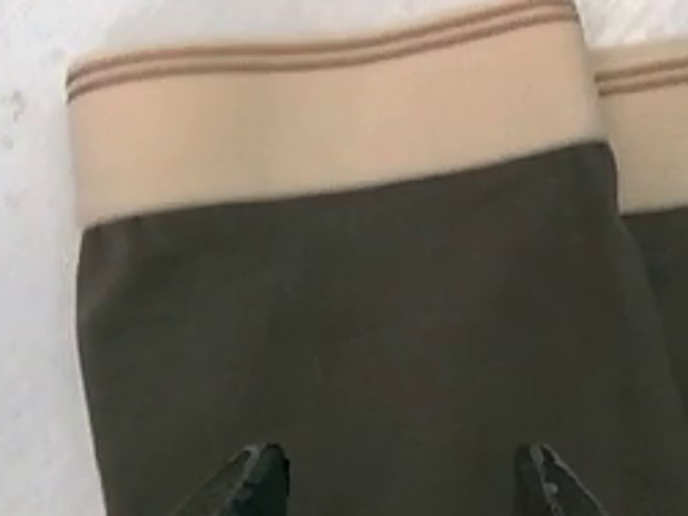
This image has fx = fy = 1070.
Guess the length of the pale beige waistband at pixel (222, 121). Estimated 11.7 cm.
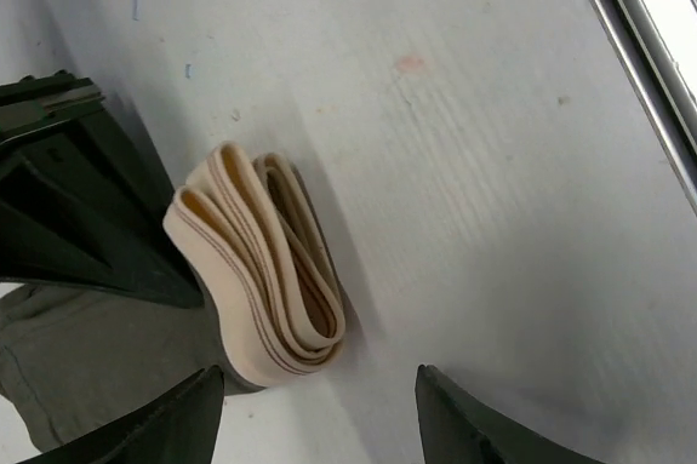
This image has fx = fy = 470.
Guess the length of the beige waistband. Estimated 7.7 cm.
